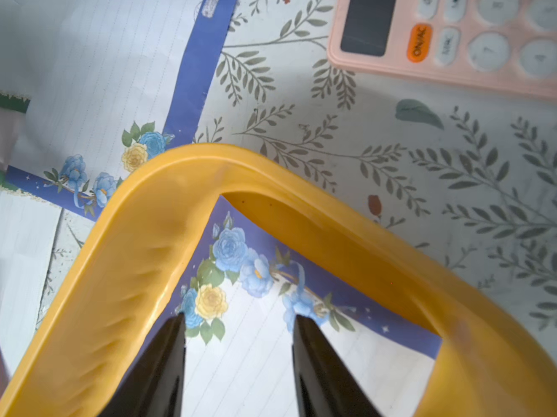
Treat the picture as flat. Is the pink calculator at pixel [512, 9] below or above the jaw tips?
Above
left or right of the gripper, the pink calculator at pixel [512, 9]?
Right
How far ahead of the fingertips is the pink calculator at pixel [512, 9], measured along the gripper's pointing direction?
About 3.1 in
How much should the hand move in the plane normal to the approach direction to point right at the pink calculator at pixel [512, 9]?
Right 4.6 in, then up 3.6 in
